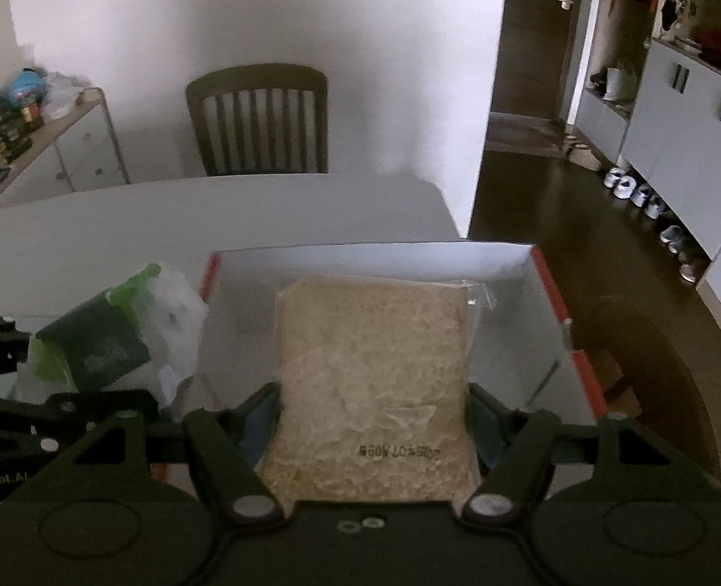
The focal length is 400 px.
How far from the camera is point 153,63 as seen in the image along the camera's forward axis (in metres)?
0.894

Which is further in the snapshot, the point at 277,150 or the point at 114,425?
the point at 277,150

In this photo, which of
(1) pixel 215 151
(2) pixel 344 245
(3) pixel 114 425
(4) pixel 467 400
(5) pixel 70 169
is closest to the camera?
(3) pixel 114 425

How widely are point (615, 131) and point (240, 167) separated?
6.565 ft

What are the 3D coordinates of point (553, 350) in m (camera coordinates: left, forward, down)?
(-0.148, 0.283, 0.044)

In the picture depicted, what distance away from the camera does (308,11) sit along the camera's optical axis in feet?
2.786

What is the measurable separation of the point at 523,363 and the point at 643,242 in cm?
181.0

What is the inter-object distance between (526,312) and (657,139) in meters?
1.928

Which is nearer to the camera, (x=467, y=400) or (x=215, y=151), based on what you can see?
(x=467, y=400)

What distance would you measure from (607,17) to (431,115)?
1787mm

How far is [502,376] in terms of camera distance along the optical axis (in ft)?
1.127

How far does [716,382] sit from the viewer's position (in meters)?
1.076

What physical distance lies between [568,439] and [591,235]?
1880mm

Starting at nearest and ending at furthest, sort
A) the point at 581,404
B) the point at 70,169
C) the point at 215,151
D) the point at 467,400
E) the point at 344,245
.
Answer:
the point at 467,400, the point at 581,404, the point at 344,245, the point at 70,169, the point at 215,151

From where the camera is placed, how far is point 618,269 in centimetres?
148.1

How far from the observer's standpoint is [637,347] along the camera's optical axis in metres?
0.363

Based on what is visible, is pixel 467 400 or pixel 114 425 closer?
pixel 114 425

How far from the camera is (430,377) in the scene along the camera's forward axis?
0.125 metres

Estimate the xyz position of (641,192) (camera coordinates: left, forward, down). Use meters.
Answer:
(-1.507, 1.739, -0.563)

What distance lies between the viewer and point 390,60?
37.84 inches

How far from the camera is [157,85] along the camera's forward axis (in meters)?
0.942

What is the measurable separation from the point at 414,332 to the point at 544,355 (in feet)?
0.690

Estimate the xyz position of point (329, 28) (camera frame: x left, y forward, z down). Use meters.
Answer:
(0.090, 0.888, -0.692)
